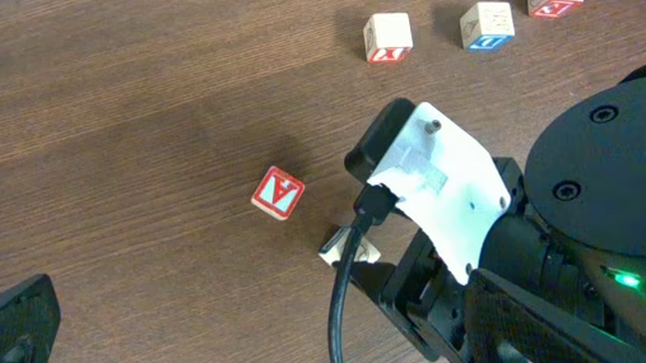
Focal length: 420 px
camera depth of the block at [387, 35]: 343 mm
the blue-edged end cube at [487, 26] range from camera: 351 mm
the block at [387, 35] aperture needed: 37 mm
